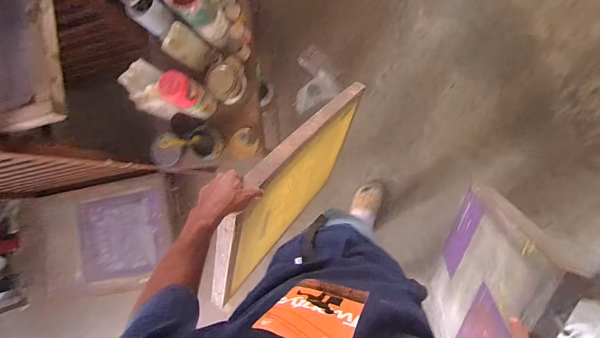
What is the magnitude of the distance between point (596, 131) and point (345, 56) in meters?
1.065

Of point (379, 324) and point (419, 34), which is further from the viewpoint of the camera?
point (419, 34)

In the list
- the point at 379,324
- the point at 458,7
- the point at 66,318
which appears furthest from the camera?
the point at 66,318

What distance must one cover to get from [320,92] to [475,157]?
0.692 metres

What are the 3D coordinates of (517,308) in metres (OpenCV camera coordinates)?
(0.408, 0.261, 0.605)

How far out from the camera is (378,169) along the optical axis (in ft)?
4.662

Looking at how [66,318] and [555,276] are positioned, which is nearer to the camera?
[555,276]

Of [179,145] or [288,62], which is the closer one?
[179,145]

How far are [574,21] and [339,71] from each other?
947 millimetres

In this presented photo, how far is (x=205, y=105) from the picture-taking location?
3.649ft

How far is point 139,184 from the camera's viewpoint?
1.461m

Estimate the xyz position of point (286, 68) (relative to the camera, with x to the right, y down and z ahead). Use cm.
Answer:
(-6.4, -46.0, 148.4)

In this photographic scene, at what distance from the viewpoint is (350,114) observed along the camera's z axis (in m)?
1.044

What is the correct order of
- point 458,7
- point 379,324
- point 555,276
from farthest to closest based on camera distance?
point 458,7 → point 555,276 → point 379,324

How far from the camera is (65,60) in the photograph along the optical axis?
3.688ft

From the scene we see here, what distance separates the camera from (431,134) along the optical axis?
1.380 m

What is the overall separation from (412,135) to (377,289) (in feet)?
3.659

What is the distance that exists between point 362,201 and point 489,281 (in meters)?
0.656

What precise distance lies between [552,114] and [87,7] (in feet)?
6.092

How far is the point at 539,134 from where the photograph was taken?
1.345 m

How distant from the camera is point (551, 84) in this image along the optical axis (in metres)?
1.347

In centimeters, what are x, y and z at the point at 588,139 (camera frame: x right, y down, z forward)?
(116.5, -11.8, 130.2)

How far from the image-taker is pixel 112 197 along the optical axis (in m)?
1.449
